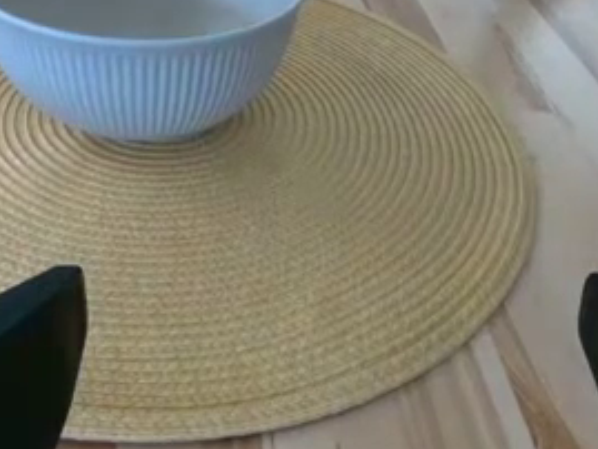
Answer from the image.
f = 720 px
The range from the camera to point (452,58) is 18.5 inches.
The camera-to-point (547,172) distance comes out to 15.0 inches.
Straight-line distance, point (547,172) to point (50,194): 9.9 inches.
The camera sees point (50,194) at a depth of 12.5 inches.
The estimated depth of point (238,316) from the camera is 11.0 inches.
